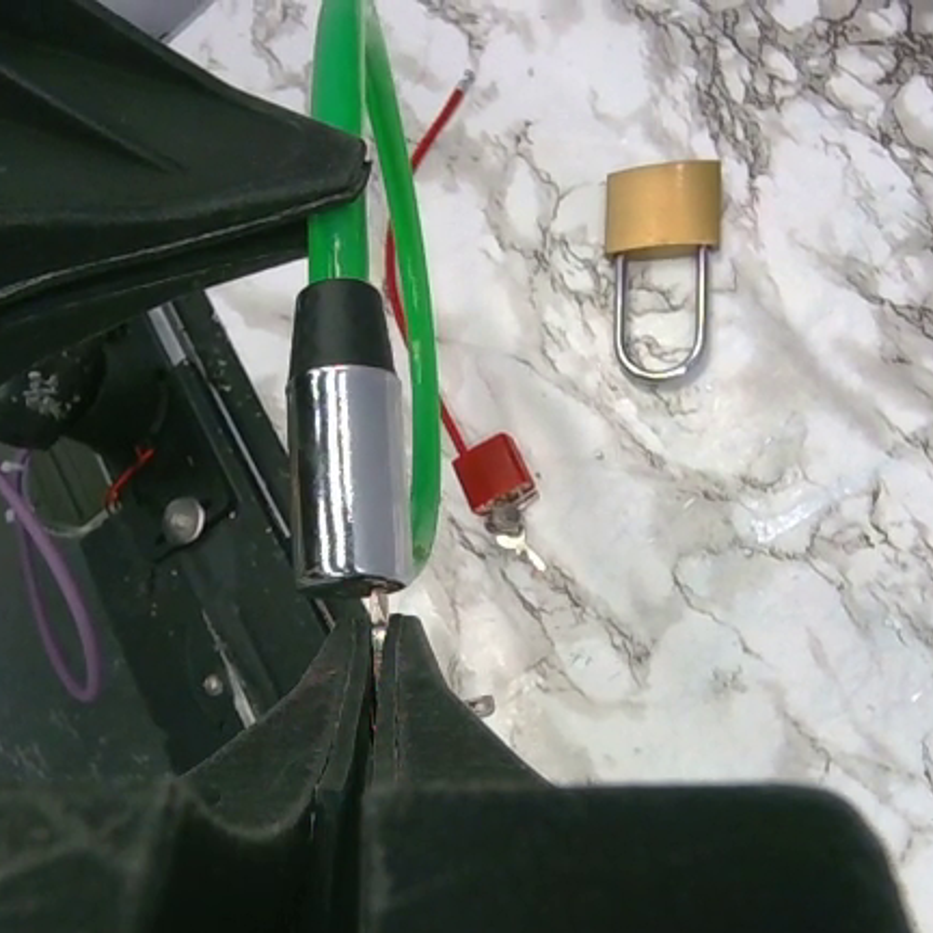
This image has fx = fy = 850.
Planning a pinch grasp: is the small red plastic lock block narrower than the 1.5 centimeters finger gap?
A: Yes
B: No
B

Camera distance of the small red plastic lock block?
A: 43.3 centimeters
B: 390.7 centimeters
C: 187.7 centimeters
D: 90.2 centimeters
A

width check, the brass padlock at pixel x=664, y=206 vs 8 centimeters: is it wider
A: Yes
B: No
B

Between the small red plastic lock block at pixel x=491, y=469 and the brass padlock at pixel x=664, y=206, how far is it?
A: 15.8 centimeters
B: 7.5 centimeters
A

